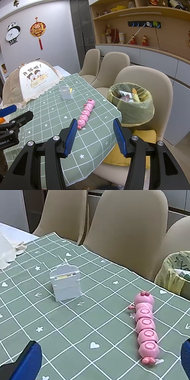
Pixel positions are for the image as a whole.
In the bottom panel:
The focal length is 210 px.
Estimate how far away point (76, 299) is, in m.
0.43
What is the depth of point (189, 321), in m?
0.38
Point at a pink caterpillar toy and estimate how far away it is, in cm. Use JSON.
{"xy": [146, 328], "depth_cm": 34.1}
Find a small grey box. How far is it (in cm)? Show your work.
Pixel: (65, 286)
Endpoints: (52, 285), (80, 278)
Apparent size = √((80 - 52)² + (285 - 278)²) = 29 px
Real size ≈ 5.9 cm
Depth = focal length × real size / apparent size = 210 × 5.9 / 29 = 42.7 cm
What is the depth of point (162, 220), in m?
0.89
